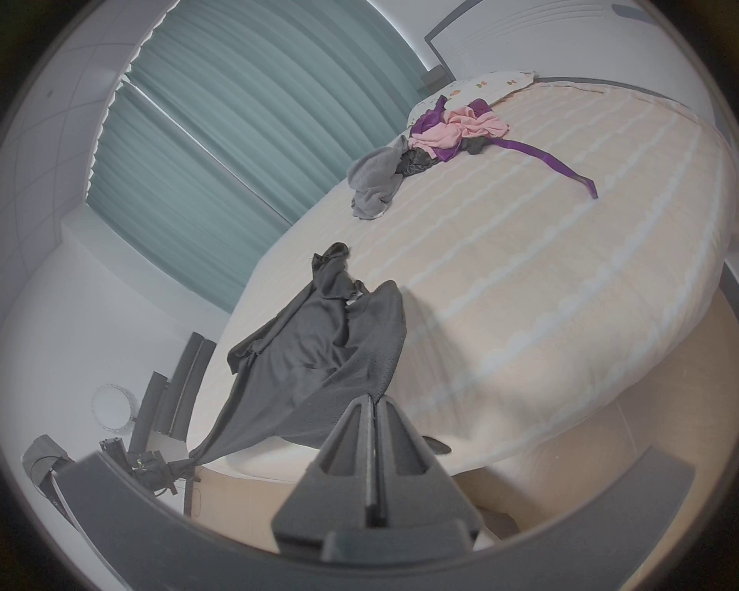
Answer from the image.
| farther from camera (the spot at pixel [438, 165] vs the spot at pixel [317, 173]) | The spot at pixel [317, 173] |
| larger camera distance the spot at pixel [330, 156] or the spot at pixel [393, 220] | The spot at pixel [330, 156] |
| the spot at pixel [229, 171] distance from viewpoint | 1294 millimeters |
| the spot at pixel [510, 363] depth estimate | 145 millimeters |
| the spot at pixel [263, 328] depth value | 496 millimeters |
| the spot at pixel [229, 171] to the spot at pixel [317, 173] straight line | 775 millimeters |
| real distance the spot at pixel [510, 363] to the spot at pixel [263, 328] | 537 millimeters |
